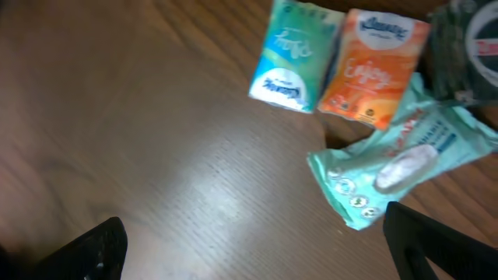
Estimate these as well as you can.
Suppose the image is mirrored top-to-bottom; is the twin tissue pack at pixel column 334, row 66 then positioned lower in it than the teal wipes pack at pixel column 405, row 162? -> yes
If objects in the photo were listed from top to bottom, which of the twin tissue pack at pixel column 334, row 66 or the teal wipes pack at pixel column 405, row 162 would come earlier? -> the twin tissue pack
